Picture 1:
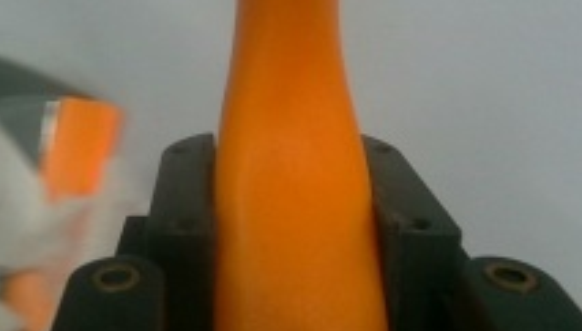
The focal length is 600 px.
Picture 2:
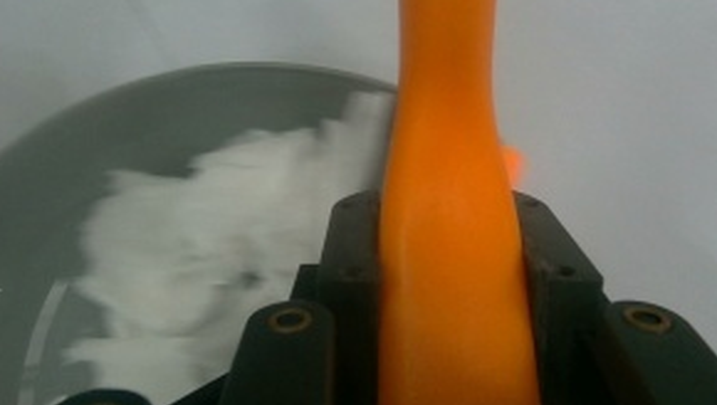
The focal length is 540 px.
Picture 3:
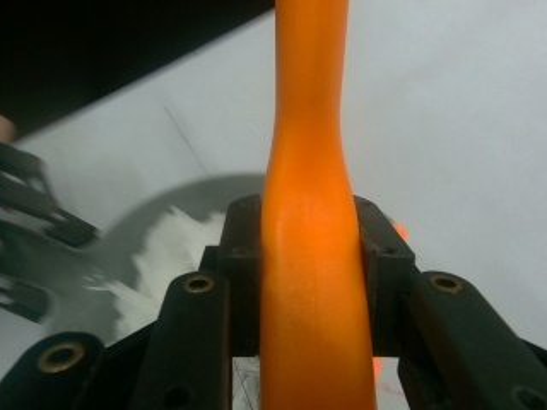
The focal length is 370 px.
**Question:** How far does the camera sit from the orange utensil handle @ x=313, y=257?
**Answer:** Looking through the camera, the orange utensil handle @ x=313, y=257 is about 79 millimeters away.

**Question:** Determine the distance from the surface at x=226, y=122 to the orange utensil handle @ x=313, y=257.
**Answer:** In the real scene, the surface at x=226, y=122 and the orange utensil handle @ x=313, y=257 are separated by 214 millimeters, point to point.

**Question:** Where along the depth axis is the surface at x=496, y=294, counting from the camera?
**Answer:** In this image, the depth of the surface at x=496, y=294 is roughly 177 millimeters.

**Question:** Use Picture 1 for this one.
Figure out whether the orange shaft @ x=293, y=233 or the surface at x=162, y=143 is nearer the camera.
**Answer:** Of the surface at x=162, y=143 and the orange shaft @ x=293, y=233, nearest the camera position is the orange shaft @ x=293, y=233.

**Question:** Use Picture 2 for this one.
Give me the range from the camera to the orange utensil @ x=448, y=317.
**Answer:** Relative to the camera, the orange utensil @ x=448, y=317 sits at a depth of 75 millimeters.

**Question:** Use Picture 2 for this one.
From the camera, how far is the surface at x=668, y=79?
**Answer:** The estimated depth of the surface at x=668, y=79 from the camera is 159 millimeters.

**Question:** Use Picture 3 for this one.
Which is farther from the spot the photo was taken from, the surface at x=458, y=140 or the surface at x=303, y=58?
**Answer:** Given the surface at x=458, y=140 and the surface at x=303, y=58, the farther one from the lens is the surface at x=458, y=140.

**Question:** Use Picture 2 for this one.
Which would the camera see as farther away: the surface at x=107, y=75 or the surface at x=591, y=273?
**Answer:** Between the surface at x=107, y=75 and the surface at x=591, y=273, the greater distance from the camera belongs to the surface at x=107, y=75.

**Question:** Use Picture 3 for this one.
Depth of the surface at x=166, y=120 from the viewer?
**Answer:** Looking through the camera, the surface at x=166, y=120 is about 289 millimeters away.

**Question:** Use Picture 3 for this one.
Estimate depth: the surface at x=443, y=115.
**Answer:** The camera is separated from the surface at x=443, y=115 by 240 millimeters.

